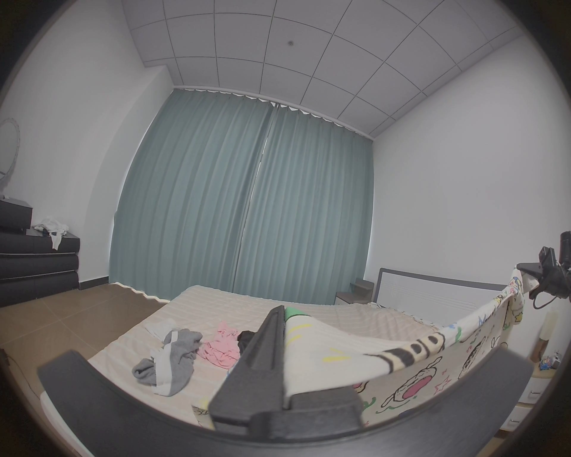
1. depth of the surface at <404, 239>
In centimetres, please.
Somewhere near 141.7 cm.
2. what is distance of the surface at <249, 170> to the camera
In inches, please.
Roughly 67.2 in from the viewpoint.
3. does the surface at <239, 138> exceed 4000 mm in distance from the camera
no
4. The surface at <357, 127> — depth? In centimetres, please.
203.9 cm from the camera.
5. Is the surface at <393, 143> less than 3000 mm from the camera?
yes
